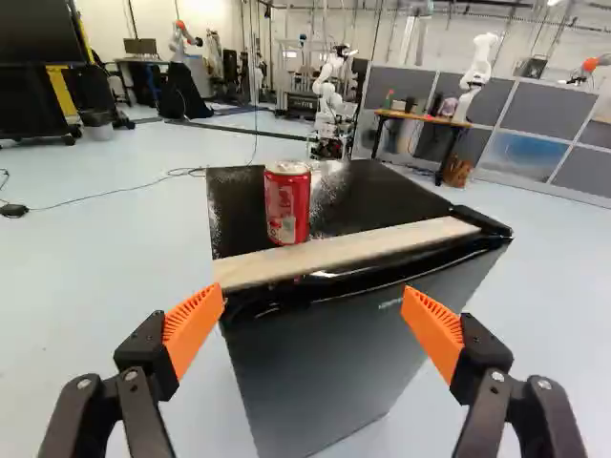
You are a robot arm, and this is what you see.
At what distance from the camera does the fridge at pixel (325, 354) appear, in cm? Approximately 35.0 centimeters.
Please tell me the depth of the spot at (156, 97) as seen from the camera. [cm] That's 505.8 centimeters.
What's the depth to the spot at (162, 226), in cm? Depth: 160.1 centimeters.
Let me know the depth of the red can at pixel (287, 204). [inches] The depth is 10.8 inches.
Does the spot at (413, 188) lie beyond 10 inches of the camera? yes
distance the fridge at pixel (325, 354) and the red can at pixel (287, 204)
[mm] The distance is about 235 millimeters.
